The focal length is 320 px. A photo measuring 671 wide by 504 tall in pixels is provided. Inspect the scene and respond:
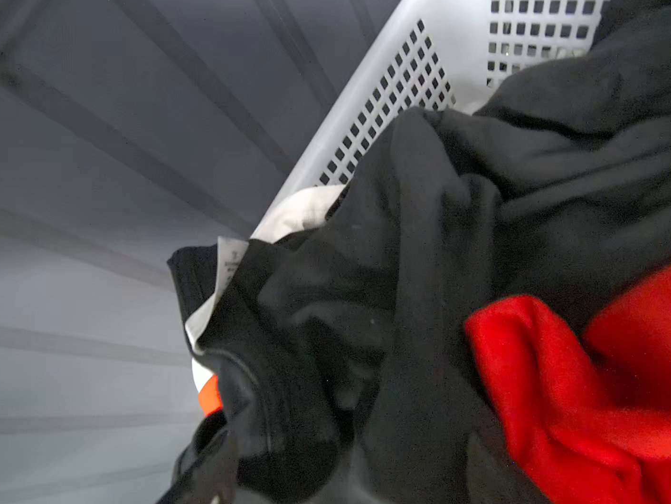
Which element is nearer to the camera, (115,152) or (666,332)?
(666,332)

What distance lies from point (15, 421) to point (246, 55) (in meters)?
0.247

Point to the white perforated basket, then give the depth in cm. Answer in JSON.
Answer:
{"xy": [437, 30], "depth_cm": 25.3}

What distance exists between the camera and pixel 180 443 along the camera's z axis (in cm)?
30.6

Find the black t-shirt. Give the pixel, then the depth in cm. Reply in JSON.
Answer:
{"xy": [437, 227], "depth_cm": 12.0}

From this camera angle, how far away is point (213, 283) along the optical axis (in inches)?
6.69

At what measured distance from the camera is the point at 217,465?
80 millimetres

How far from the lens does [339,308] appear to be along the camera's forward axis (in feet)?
0.434

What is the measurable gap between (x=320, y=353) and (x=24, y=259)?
156 mm

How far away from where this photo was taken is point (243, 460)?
0.103m

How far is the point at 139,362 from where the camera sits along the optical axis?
23.8 cm

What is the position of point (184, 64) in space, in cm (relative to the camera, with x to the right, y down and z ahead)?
(-7.9, -9.2, 17.8)

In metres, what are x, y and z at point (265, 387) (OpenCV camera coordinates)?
(-0.024, 0.044, 0.111)

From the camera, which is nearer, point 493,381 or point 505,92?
point 493,381

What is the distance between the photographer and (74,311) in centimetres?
19.2

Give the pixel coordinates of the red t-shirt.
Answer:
(634, 374)

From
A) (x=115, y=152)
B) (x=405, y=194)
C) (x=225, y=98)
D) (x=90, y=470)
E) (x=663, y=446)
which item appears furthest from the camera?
(x=90, y=470)

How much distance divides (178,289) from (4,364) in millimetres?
106

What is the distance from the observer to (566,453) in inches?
3.59

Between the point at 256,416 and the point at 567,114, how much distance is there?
0.179 m
